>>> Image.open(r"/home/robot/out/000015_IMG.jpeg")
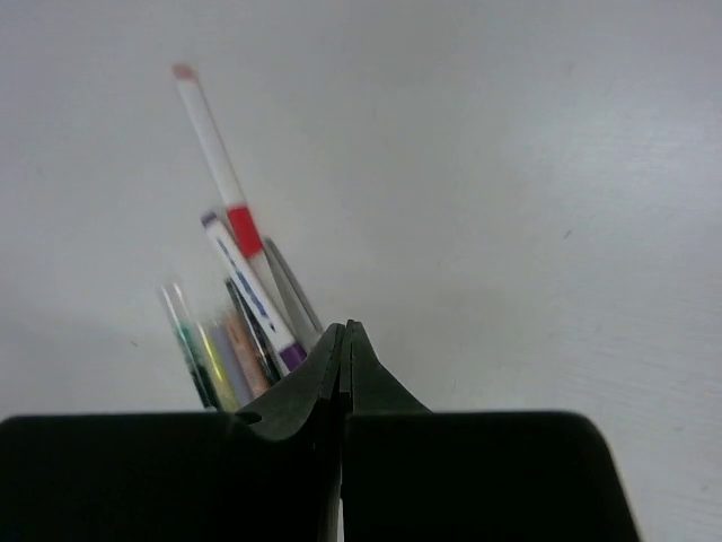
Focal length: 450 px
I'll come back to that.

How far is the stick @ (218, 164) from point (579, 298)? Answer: roughly 0.216 m
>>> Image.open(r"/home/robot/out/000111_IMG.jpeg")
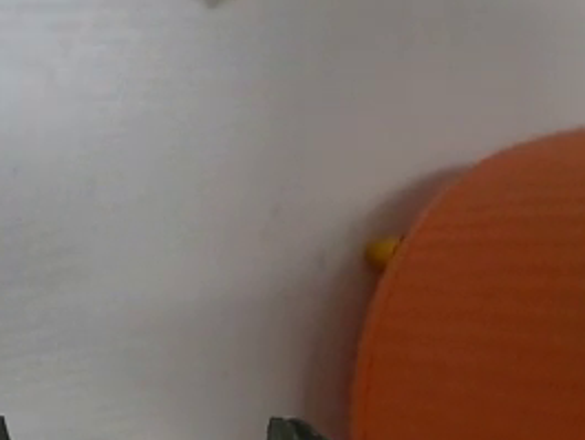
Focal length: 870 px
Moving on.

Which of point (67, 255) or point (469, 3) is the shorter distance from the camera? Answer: point (67, 255)
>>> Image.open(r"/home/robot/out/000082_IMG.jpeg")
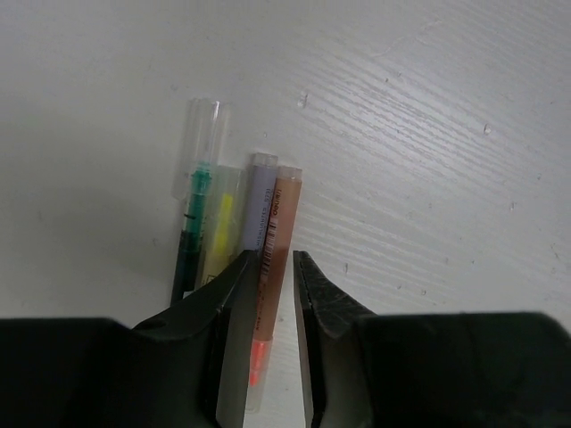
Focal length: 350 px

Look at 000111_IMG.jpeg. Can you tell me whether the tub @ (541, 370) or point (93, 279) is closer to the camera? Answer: the tub @ (541, 370)
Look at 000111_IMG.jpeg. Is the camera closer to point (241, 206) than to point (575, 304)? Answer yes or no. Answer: no
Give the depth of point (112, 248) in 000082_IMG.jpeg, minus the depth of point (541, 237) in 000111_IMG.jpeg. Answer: -0.027 m
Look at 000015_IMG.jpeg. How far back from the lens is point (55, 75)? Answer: roughly 0.312 m
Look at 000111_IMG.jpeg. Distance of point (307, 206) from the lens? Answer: roughly 0.229 m
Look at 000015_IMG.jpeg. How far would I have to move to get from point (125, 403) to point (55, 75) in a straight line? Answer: roughly 0.238 m
